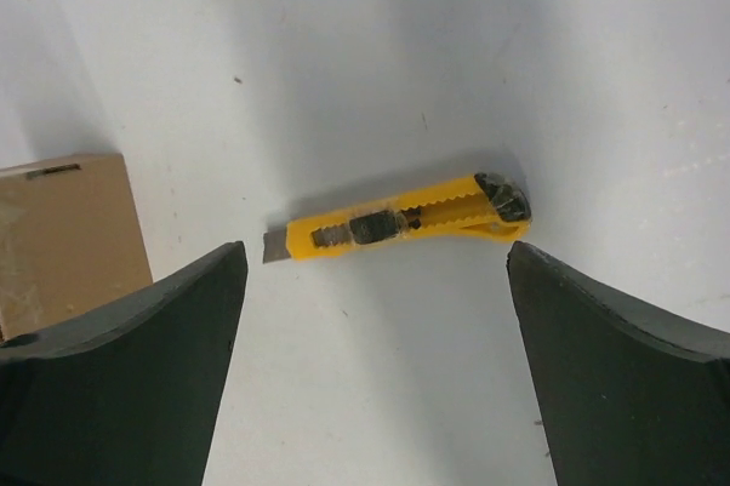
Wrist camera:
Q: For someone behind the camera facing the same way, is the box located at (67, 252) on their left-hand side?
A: yes
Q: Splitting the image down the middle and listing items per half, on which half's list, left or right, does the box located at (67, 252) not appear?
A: right
